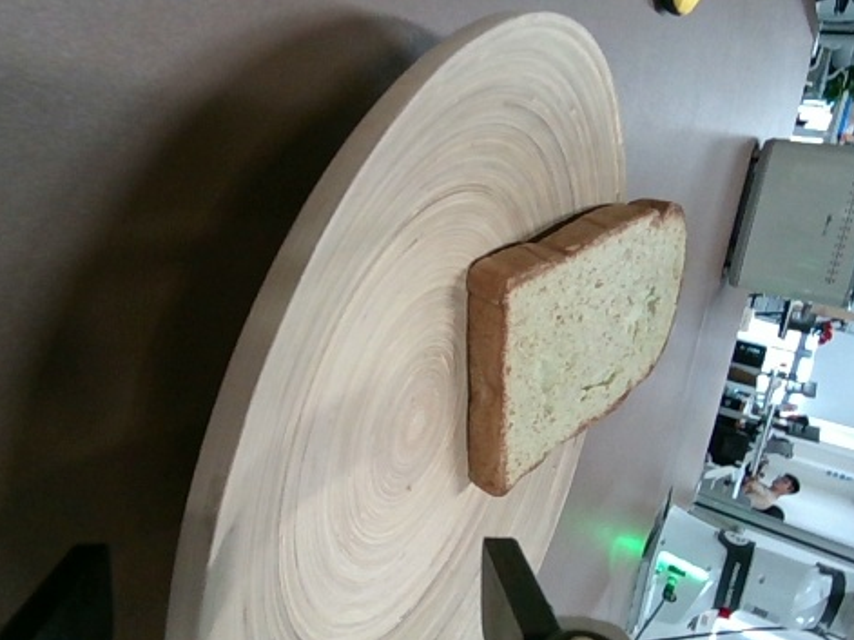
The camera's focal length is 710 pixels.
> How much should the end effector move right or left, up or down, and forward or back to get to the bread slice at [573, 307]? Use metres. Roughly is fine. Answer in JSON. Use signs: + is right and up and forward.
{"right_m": 0.11, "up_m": 0.04, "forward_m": 0.15}
